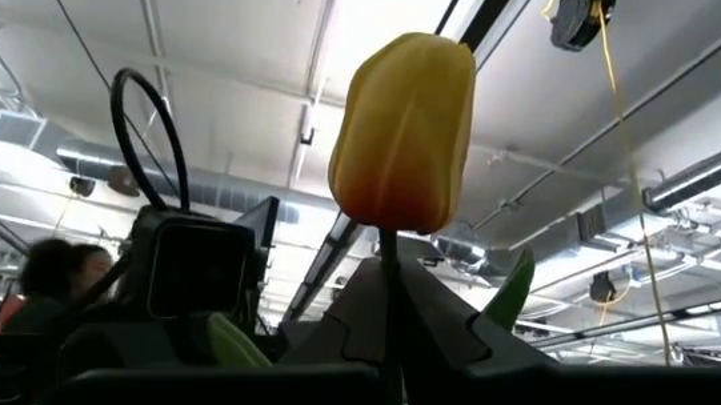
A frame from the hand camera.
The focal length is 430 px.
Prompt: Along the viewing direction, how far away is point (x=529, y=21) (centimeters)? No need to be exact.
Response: Roughly 231 centimeters

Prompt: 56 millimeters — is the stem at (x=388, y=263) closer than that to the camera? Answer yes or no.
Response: No

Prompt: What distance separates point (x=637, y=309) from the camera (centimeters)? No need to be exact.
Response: Roughly 451 centimeters

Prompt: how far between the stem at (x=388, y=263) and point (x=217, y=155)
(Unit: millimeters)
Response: Roughly 3786 millimeters

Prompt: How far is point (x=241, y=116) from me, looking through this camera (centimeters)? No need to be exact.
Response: Roughly 320 centimeters

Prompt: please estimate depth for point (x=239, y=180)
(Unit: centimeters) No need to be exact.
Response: Roughly 372 centimeters

